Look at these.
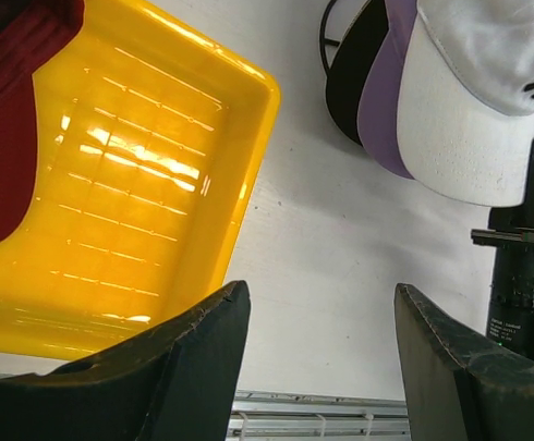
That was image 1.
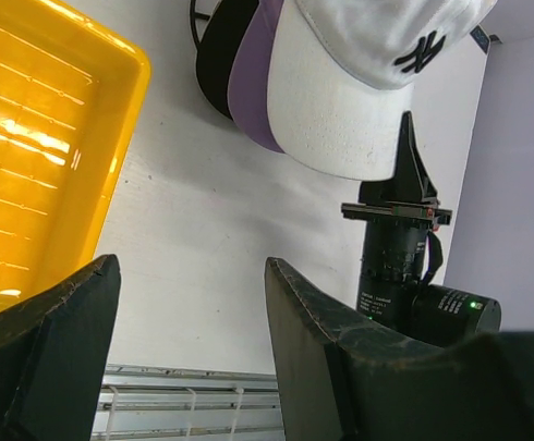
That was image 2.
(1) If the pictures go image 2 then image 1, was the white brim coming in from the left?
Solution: Yes
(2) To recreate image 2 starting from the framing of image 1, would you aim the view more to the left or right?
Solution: Right
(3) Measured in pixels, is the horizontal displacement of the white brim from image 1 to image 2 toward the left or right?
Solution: Left
